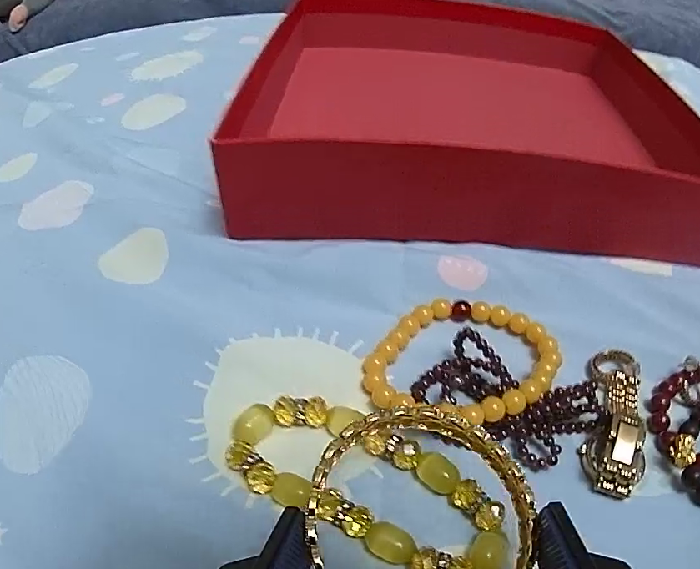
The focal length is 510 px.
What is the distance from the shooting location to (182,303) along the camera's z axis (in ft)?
0.629

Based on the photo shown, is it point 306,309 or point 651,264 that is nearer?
point 306,309

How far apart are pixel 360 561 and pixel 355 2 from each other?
36.7 centimetres

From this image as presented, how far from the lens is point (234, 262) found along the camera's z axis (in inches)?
8.10

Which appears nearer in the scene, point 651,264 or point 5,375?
point 5,375

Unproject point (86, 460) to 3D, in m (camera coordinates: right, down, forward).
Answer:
(-0.089, 0.053, 0.147)

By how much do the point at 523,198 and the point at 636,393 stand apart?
0.086 metres

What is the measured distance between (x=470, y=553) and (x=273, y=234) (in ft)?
0.475

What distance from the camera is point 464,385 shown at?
0.530 feet

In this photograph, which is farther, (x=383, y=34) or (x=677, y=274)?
(x=383, y=34)

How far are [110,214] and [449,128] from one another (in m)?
0.188

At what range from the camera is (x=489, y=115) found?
0.302 meters

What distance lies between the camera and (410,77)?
1.110ft

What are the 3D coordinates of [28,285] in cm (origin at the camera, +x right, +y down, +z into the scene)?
(-14.7, -0.7, 20.3)

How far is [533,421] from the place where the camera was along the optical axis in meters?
0.149

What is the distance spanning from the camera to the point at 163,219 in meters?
0.228

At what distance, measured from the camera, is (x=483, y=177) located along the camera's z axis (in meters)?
0.187

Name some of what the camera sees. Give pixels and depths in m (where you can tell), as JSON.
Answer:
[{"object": "open red box", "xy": [470, 197], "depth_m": 0.195}, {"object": "gold cuff", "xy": [507, 497]}, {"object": "orange bracelet", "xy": [386, 355]}, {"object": "yellow bracelet", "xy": [286, 480]}, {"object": "blue spotted desk", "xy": [2, 272], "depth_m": 0.211}, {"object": "watch", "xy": [620, 439], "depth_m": 0.136}]
